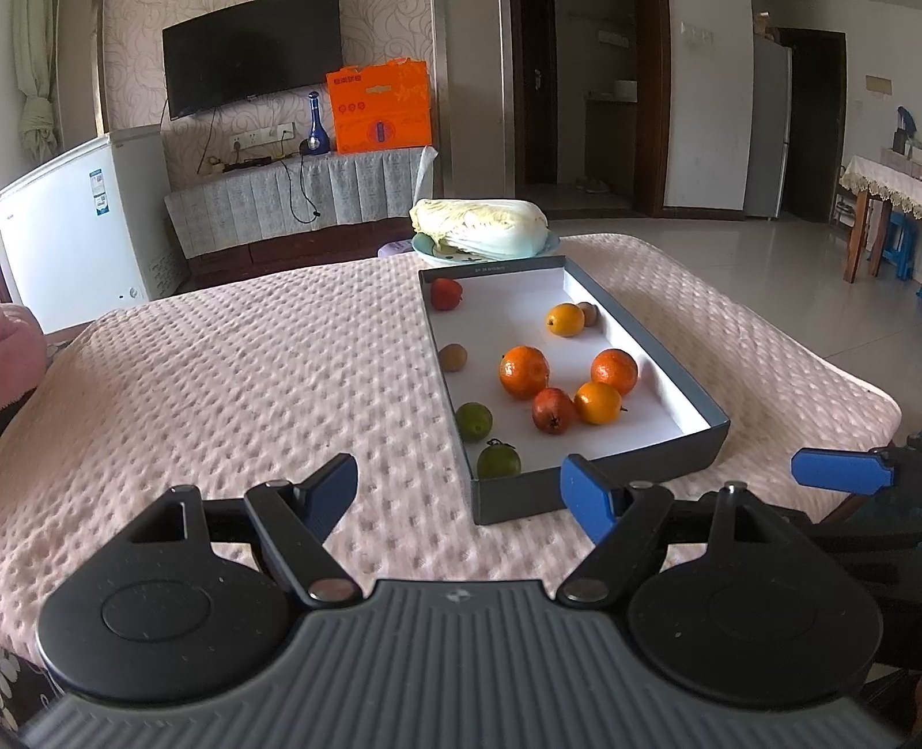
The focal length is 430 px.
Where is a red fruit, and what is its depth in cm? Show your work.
Pixel: (552, 407)
Endpoints: (536, 395), (568, 427)
Apparent span = √((568 - 536)² + (427 - 395)²) = 45 px
True span ≈ 3.2 cm
Depth = focal length × true span / apparent span = 430 × 3.2 / 45 = 30.6 cm
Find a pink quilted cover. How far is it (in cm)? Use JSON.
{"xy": [229, 388], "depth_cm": 36.9}
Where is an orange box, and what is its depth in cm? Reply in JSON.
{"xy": [379, 102], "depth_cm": 149.5}
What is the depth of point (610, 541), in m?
0.074
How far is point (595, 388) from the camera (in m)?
0.297
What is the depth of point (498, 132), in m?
2.013
